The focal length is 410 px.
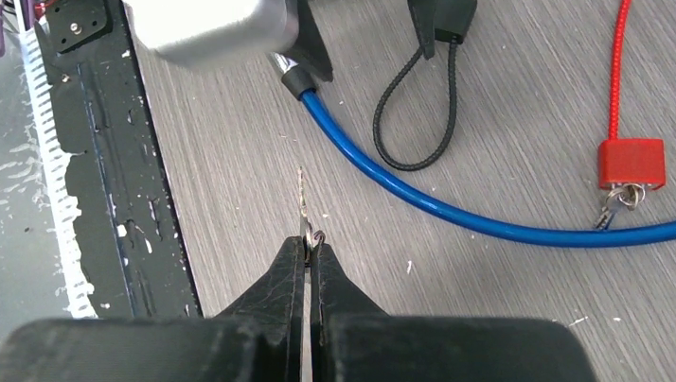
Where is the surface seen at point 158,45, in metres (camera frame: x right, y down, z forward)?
(-0.047, -0.038, 0.106)

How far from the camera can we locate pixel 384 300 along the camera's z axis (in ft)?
1.011

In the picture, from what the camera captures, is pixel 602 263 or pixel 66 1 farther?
pixel 66 1

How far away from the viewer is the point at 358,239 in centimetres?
32.1

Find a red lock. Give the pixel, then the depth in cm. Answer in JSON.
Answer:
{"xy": [632, 162], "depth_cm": 27.1}

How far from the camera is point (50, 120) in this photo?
0.408 meters

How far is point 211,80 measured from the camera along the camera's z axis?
0.376m

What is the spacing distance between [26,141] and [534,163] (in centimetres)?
48.2

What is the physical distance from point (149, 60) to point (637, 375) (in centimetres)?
47.0

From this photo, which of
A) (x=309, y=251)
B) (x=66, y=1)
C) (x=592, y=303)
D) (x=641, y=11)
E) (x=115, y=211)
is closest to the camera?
(x=309, y=251)

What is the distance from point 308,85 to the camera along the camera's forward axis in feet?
1.095

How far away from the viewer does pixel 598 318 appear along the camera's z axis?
276mm

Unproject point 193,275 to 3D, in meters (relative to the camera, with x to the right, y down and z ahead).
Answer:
(-0.126, 0.074, 0.347)

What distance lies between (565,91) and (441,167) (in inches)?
4.06

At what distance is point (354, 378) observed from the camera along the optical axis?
3.4 cm

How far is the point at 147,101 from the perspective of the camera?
393 millimetres

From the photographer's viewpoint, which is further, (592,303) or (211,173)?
(211,173)

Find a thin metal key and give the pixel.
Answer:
(300, 199)

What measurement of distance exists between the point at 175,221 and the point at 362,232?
0.558 ft
